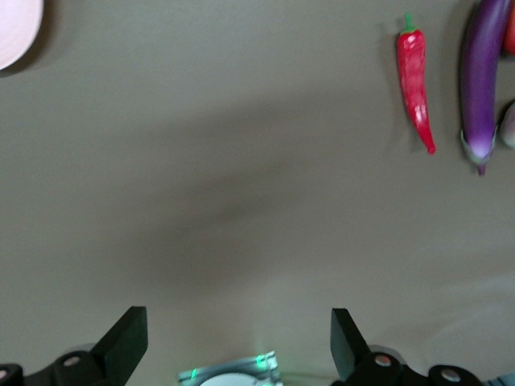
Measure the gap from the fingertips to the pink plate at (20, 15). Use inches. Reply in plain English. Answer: The gap between the jaw tips and the pink plate at (20, 15) is about 15.5 inches.
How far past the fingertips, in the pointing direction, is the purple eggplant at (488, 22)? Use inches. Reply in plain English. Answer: Along the tool axis, the purple eggplant at (488, 22) sits beyond the tool tip by 9.1 inches.
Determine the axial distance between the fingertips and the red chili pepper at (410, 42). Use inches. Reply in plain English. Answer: For the fingertips to be even with the red chili pepper at (410, 42), the arm must advance 9.2 inches.
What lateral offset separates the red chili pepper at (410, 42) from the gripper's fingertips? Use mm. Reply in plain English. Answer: I need to move sideways to line up with the red chili pepper at (410, 42), and the move is 194 millimetres right.
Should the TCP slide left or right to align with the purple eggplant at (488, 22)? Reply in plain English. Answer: Compared with the jaws, the purple eggplant at (488, 22) is off to the right.
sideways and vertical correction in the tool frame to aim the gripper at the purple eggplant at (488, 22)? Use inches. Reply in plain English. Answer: To line the gripper up with the purple eggplant at (488, 22) in its own frame, it should move 11.2 inches right and 9.9 inches up.
